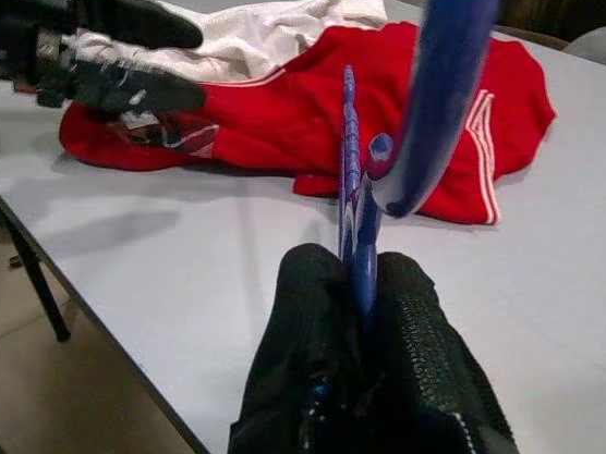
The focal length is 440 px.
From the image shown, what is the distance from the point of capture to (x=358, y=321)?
0.074m

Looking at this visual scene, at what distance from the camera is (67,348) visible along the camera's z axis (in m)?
0.941

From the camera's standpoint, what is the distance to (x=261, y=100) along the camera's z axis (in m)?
0.304

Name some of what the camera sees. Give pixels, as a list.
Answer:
- blue wire [355,219]

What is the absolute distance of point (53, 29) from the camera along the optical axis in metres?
0.206

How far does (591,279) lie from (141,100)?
27.4cm

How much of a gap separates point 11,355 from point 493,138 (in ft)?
3.350

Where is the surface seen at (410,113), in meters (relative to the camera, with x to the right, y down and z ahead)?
(0.015, -0.016, 0.061)

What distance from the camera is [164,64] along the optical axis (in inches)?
14.94

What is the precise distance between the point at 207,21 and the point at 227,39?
0.026 metres

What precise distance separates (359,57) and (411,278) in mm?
278

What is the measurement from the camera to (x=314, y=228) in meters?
0.270

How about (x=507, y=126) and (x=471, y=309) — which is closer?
(x=471, y=309)

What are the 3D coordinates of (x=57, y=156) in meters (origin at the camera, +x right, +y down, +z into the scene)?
(-0.174, -0.050, 0.312)

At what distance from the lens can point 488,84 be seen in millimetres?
371

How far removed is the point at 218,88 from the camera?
0.308 metres

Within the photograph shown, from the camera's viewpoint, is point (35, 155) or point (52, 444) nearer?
point (35, 155)

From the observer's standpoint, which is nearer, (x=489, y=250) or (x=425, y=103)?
(x=425, y=103)
